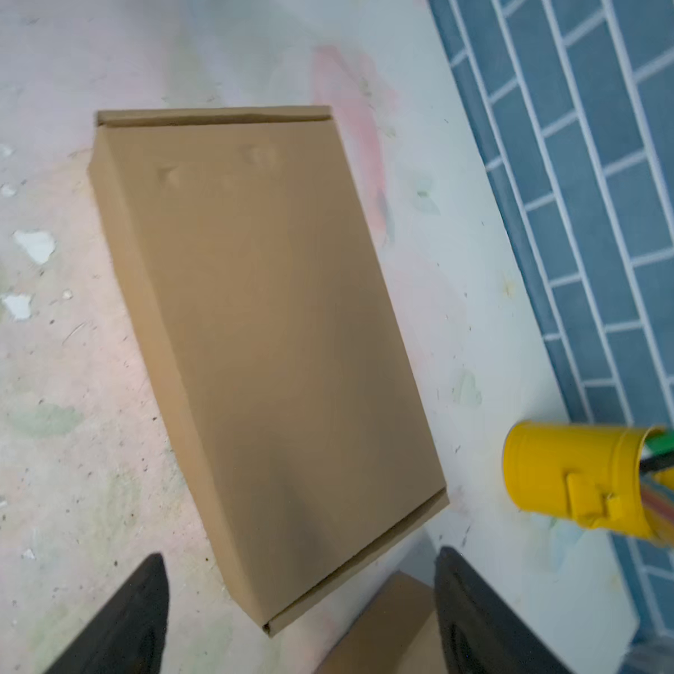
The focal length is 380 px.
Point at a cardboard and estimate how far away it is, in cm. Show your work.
Pixel: (247, 270)
Opposite edges: (197, 110), (345, 579)
Size in the image = √((345 - 197)² + (579 - 110)²) = 492 px
Real size ≈ 28.1 cm
Depth = focal length × real size / size in the image = 380 × 28.1 / 492 = 21.7 cm
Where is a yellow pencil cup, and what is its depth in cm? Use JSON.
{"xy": [569, 467], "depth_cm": 35.1}
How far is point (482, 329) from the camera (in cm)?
41.7
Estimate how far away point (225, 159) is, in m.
0.232
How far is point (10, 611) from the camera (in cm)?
20.2
